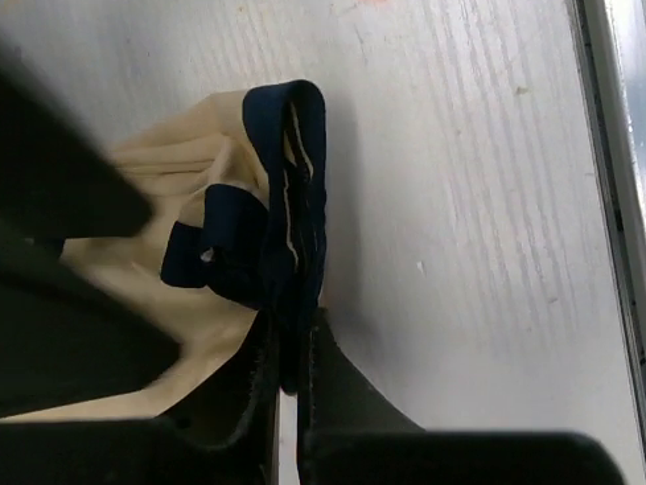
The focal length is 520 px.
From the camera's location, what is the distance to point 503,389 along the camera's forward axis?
0.151m

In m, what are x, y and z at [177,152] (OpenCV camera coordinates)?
(-0.040, -0.025, 0.141)

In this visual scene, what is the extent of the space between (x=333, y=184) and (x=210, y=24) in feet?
0.179

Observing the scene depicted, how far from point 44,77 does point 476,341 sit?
146mm

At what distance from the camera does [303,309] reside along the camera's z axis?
5.36 inches

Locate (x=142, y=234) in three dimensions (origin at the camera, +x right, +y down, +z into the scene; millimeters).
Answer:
(-51, -2, 146)

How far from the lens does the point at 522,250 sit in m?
0.141

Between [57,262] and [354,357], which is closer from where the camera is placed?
[57,262]

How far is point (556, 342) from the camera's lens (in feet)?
0.478

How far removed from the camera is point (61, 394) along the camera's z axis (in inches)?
5.44

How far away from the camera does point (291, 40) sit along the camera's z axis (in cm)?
13.6

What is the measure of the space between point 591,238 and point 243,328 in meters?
0.098

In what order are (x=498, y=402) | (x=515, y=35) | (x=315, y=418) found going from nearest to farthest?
1. (x=315, y=418)
2. (x=515, y=35)
3. (x=498, y=402)

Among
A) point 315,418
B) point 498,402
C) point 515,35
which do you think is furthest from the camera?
point 498,402

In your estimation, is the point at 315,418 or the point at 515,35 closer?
the point at 315,418

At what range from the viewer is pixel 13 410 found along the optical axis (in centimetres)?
13.6

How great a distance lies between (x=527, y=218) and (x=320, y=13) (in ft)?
0.255

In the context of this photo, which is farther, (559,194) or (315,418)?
(559,194)

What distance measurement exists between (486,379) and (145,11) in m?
0.142

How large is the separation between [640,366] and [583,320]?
2.2 centimetres

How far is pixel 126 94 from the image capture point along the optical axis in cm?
14.5

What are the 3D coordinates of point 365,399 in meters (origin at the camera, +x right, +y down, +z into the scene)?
(0.007, 0.025, 0.083)

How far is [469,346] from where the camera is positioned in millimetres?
149
